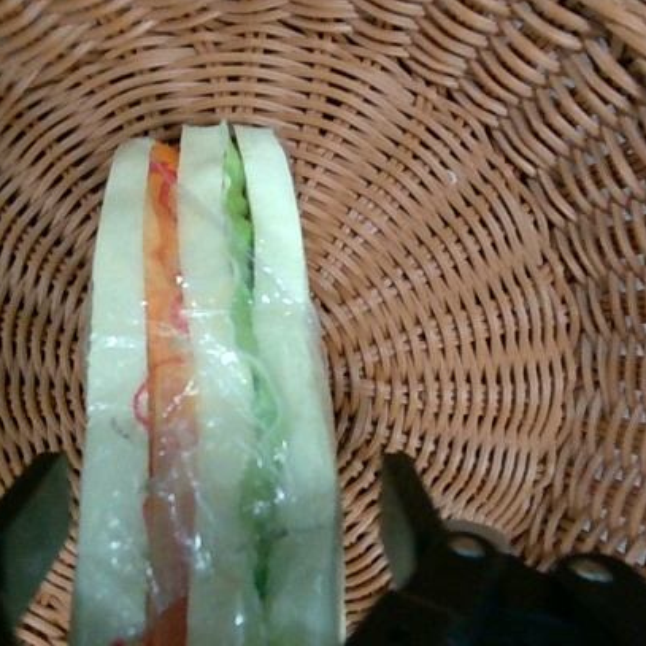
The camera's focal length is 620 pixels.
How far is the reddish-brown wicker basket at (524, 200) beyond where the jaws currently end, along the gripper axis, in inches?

~1.6 inches

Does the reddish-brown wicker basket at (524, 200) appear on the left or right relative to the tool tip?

right

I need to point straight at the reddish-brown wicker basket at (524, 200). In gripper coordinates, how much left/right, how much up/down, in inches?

right by 3.6 inches / up by 2.7 inches

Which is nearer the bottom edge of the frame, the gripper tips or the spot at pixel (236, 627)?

the spot at pixel (236, 627)

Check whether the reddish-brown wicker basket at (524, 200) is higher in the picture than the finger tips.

yes

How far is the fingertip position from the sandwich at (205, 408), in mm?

~52 millimeters

